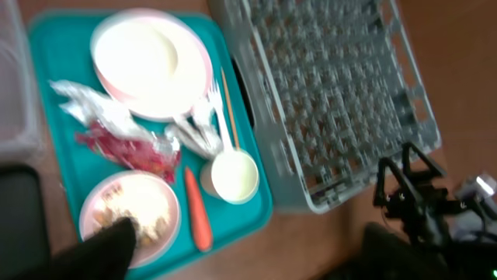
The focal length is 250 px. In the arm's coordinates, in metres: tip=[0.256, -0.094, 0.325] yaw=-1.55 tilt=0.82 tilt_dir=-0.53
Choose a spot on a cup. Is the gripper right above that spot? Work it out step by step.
Cup: pixel (230, 173)
Spot straight below the gripper: (141, 204)
Gap right in the picture ≈ 0.112 m
Gap up in the picture ≈ 0.046 m
Picture right, in the arm's axes = (cos(yaw), sin(yaw)) = (cos(-1.55), sin(-1.55)) = (0.021, -1.000)
Picture up, in the arm's axes = (-sin(yaw), cos(yaw)) = (1.000, 0.021)
Move = gap right × picture right + gap up × picture up = 0.112 × (0.021, -1.000) + 0.046 × (1.000, 0.021) = (0.048, -0.111) m
Target = tip + move = (0.256, -0.094) + (0.048, -0.111) = (0.304, -0.205) m
Length of the move = √(0.048² + (-0.111)²) = 0.121 m
Lined up (within 0.02 m)? 0.121 ≥ 0.02, so no
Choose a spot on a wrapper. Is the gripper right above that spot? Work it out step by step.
Wrapper: pixel (116, 138)
Spot straight below the gripper: (141, 204)
Gap right in the picture ≈ -0.042 m
Gap up in the picture ≈ 0.091 m
Picture right, in the arm's axes = (cos(yaw), sin(yaw)) = (cos(-1.55), sin(-1.55)) = (0.021, -1.000)
Picture up, in the arm's axes = (-sin(yaw), cos(yaw)) = (1.000, 0.021)
Move = gap right × picture right + gap up × picture up = -0.042 × (0.021, -1.000) + 0.091 × (1.000, 0.021) = (0.090, 0.044) m
Target = tip + move = (0.256, -0.094) + (0.090, 0.044) = (0.346, -0.050) m
Length of the move = √(0.090² + 0.044²) = 0.100 m
Lined up (within 0.02 m)? 0.100 ≥ 0.02, so no
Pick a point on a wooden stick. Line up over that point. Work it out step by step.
Wooden stick: pixel (227, 92)
Spot straight below the gripper: (141, 204)
Gap right in the picture ≈ 0.134 m
Gap up in the picture ≈ 0.204 m
Picture right, in the arm's axes = (cos(yaw), sin(yaw)) = (cos(-1.55), sin(-1.55)) = (0.021, -1.000)
Picture up, in the arm's axes = (-sin(yaw), cos(yaw)) = (1.000, 0.021)
Move = gap right × picture right + gap up × picture up = 0.134 × (0.021, -1.000) + 0.204 × (1.000, 0.021) = (0.207, -0.130) m
Target = tip + move = (0.256, -0.094) + (0.207, -0.130) = (0.463, -0.224) m
Length of the move = √(0.207² + (-0.130)²) = 0.244 m
Lined up before the move (within 0.02 m)? 0.244 ≥ 0.02, so no
